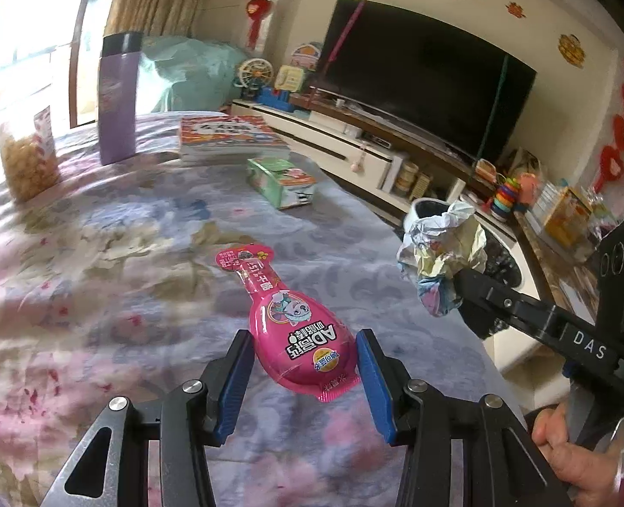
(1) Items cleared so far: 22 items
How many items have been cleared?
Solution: 22 items
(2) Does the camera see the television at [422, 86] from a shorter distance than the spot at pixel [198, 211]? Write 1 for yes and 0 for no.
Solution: 0
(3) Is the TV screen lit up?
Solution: No, the screen is dark.
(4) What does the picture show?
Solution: A gripper reaches for a pink spoon-shaped packet on a flower-patterned cloth in a living room, while another gripper at the right holds crumpled paper.
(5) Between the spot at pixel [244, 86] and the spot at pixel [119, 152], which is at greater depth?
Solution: the spot at pixel [244, 86]
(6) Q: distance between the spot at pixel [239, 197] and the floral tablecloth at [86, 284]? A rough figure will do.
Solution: about 0.18 m
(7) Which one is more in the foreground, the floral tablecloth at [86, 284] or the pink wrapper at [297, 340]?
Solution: the pink wrapper
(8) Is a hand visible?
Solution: Yes, at the lower right.
